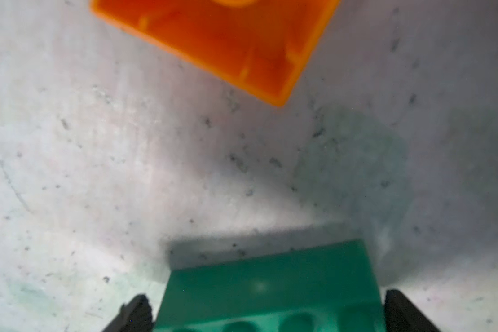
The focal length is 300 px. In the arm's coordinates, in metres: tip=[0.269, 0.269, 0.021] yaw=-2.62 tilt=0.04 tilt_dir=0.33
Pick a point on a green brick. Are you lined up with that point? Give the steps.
Green brick: pixel (284, 316)
Spot straight below the gripper: (261, 304)
Offset right in the image ≈ 0.006 m
Offset up in the image ≈ 0.013 m, ignoring height (the point only appears below the landing spot because of the viewpoint)
Image right, in the arm's axes = (cos(yaw), sin(yaw)) = (cos(-2.62), sin(-2.62)) = (-0.867, -0.498)
Image up, in the arm's axes = (-sin(yaw), cos(yaw)) = (0.498, -0.867)
Move = offset right · image right + offset up · image up = 0.006 · (-0.867, -0.498) + 0.013 · (0.498, -0.867) = (0.001, -0.014) m
Target = tip + move = (0.269, 0.269) + (0.001, -0.014) = (0.270, 0.255) m
Distance to move = √(0.001² + (-0.014)²) = 0.014 m
Lined up (within 0.02 m)? 0.014 < 0.02, so yes
